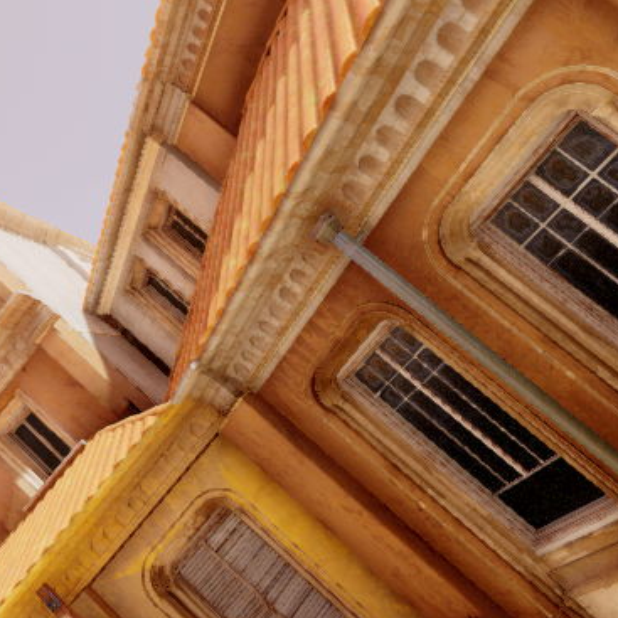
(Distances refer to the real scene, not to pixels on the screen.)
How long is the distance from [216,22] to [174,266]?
4175 mm

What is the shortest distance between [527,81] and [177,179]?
6.59 metres

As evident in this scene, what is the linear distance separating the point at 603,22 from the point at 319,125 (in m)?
1.80

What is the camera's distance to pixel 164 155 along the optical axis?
9.05 metres

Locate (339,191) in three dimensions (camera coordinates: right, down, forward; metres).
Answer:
(0.24, -0.96, 4.52)

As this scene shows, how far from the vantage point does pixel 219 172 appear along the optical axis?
28.9ft

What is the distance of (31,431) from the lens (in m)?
9.45

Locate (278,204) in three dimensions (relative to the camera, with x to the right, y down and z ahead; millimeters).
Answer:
(-254, -820, 4332)

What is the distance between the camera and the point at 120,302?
11304mm

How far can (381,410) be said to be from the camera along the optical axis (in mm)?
5896

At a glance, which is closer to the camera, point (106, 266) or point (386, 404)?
point (386, 404)

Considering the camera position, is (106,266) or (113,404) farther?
(106,266)

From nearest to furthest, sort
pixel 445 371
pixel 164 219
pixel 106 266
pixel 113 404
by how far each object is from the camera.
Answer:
pixel 445 371, pixel 113 404, pixel 164 219, pixel 106 266

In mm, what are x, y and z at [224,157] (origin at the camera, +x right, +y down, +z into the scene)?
(-1365, -2391, 8650)

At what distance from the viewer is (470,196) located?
4.30 m

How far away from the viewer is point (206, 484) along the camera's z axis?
648cm

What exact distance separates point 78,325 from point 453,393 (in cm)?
780

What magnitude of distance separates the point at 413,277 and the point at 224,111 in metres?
5.14

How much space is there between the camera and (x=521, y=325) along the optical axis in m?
4.41

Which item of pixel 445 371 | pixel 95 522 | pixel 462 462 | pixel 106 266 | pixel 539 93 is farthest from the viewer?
pixel 106 266

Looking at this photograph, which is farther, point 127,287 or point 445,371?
point 127,287

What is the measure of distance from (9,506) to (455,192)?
8.95 meters

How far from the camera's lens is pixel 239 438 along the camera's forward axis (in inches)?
252
